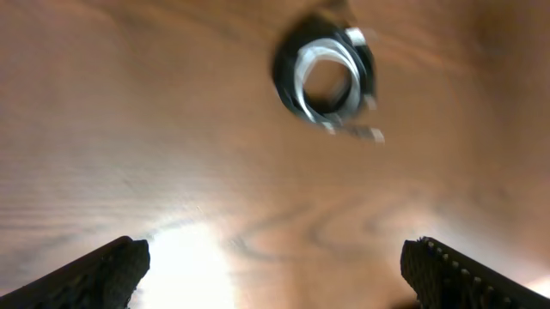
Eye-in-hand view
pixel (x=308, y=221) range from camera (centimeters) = 34.9
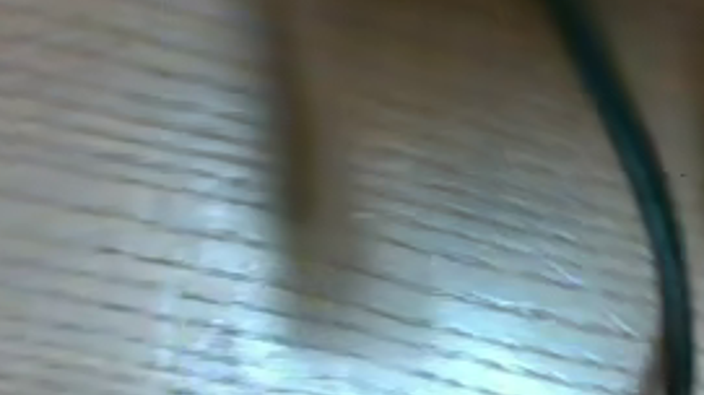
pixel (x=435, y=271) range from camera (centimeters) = 12.3
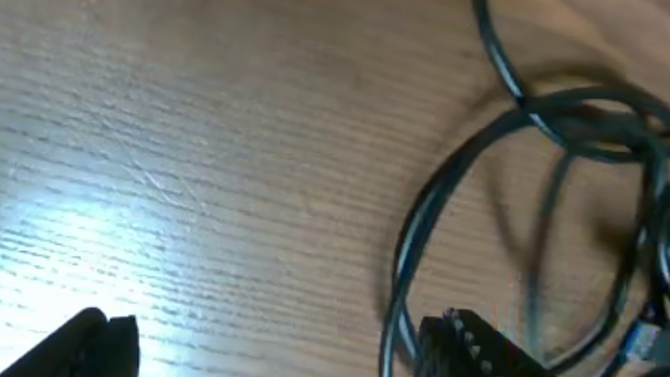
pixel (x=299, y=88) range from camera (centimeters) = 18.6
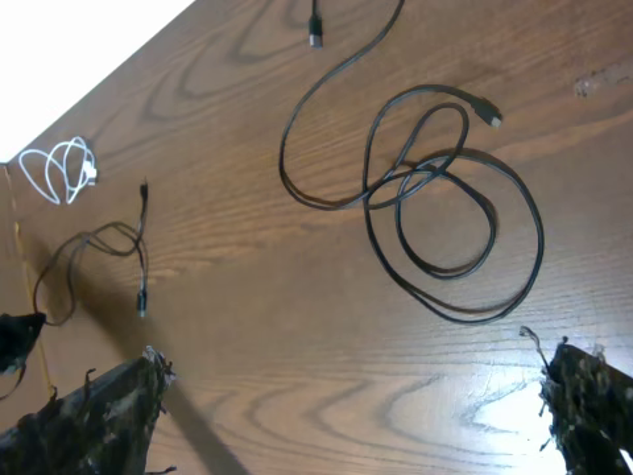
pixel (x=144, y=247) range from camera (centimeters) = 69.4
